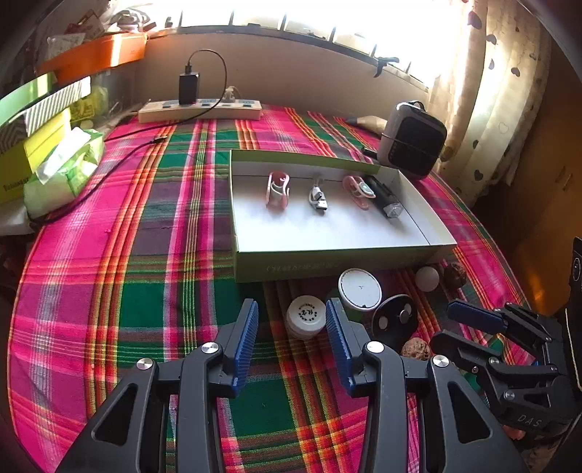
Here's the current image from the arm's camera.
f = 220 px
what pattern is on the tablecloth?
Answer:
multicoloured plaid, mostly pink/red and dark green
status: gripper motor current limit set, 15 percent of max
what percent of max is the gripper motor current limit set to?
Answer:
It's set to 15 percent of max.
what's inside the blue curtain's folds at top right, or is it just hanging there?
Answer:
The curtain is cream, not blue; it's just hanging.
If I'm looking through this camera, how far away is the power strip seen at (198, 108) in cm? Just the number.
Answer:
34.1
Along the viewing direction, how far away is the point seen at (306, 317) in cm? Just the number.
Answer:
13.8
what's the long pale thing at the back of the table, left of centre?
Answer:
It looks like a power strip with a black plug in it.
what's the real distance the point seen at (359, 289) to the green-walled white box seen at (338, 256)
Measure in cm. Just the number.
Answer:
2.9
